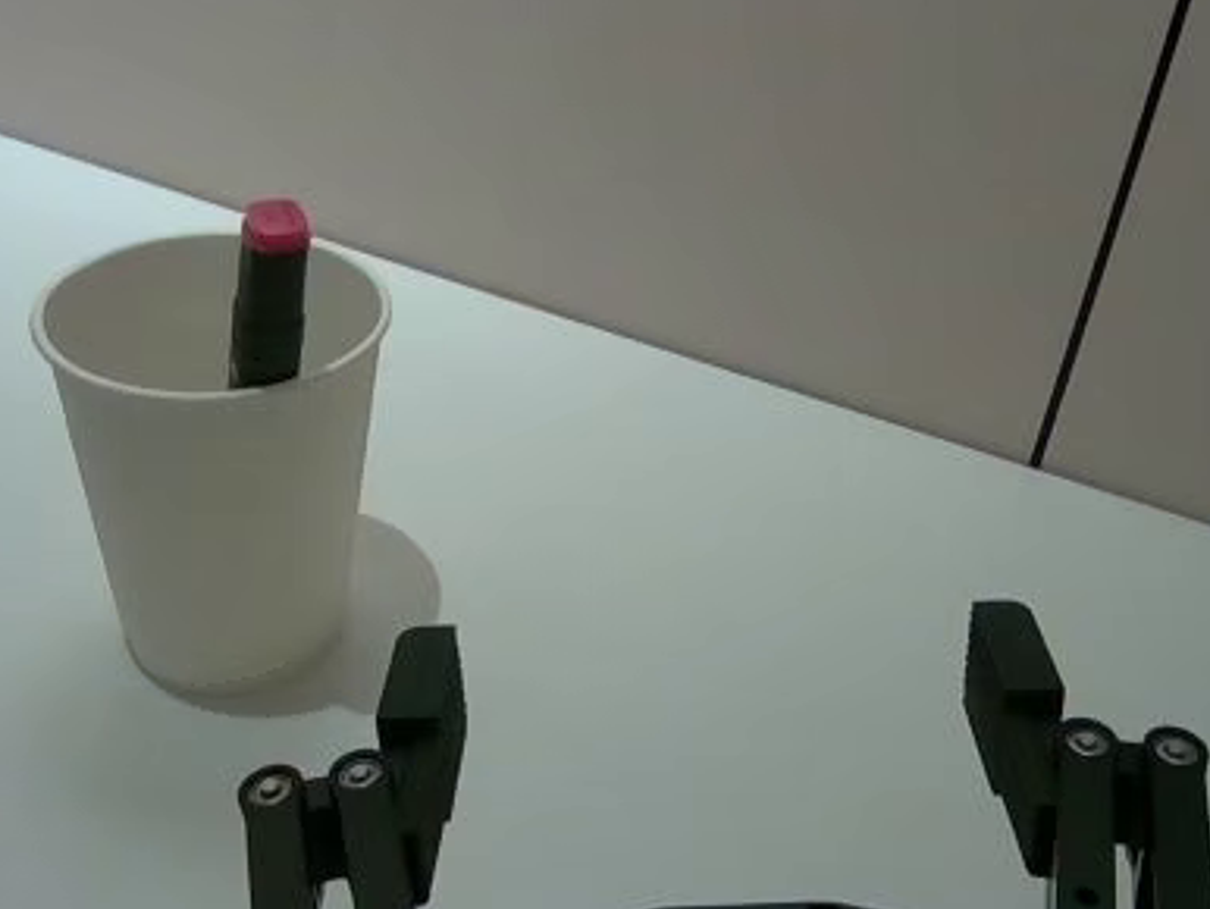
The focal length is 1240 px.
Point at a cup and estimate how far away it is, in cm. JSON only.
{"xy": [224, 493], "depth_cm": 30.6}
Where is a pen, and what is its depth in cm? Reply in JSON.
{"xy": [264, 358], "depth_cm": 29.0}
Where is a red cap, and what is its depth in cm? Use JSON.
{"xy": [277, 227], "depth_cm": 27.0}
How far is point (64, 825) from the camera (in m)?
0.316
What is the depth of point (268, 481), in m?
0.310
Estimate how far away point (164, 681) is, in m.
0.356
